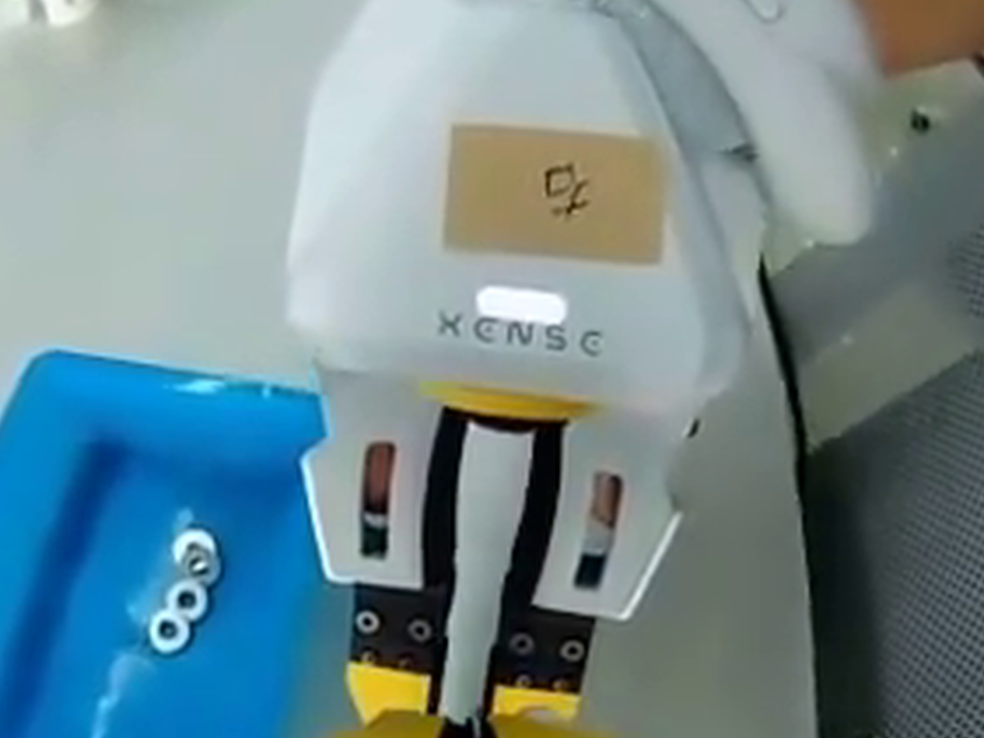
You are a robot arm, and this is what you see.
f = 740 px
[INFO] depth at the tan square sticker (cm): 8
